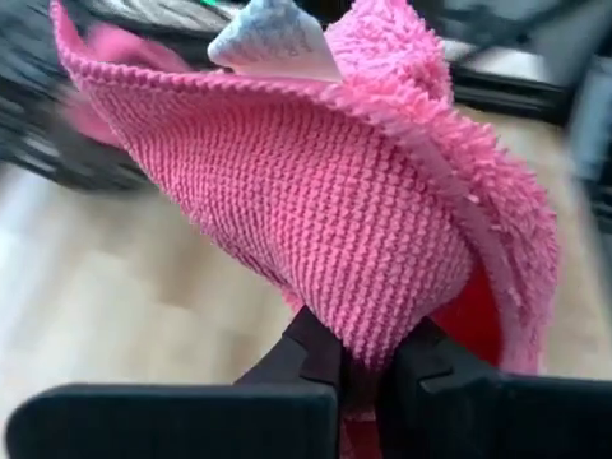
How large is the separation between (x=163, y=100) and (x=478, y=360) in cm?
8.3

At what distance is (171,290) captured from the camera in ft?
1.373

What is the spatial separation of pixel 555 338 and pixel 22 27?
712mm

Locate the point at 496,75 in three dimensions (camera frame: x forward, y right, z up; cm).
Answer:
(61.1, 28.6, 23.1)

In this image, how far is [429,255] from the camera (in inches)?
3.11

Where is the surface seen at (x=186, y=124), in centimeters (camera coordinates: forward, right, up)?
(9.6, -2.8, 2.4)

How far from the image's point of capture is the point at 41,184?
0.481 m

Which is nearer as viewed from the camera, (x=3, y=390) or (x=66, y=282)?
(x=3, y=390)

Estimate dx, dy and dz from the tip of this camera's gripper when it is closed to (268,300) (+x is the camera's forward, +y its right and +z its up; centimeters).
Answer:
(31.0, -5.1, -5.2)

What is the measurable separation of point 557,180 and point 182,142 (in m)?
0.571

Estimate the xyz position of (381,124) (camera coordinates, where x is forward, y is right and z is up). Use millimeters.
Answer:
(78, 14, 20)

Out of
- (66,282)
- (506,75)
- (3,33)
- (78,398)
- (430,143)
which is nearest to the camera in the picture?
(78,398)

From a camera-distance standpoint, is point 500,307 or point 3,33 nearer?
point 500,307

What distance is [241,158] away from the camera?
0.303 ft

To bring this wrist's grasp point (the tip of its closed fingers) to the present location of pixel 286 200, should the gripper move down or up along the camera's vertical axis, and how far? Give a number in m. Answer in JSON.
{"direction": "up", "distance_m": 0.026}

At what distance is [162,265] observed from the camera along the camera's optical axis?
0.433 m

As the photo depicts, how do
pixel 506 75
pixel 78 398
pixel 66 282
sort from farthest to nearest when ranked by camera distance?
1. pixel 506 75
2. pixel 66 282
3. pixel 78 398

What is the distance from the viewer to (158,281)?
0.423m

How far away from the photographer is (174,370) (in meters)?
0.375

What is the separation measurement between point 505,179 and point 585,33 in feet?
1.986

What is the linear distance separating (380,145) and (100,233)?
0.440 meters

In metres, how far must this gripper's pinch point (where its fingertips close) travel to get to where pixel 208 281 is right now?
0.339

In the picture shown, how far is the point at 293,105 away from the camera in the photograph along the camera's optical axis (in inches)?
3.38

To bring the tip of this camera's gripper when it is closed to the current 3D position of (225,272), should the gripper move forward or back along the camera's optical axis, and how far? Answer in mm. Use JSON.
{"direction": "forward", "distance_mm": 324}

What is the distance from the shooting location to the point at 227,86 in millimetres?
87

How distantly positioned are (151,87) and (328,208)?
0.160ft

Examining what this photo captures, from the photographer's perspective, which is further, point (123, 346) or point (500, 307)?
point (123, 346)
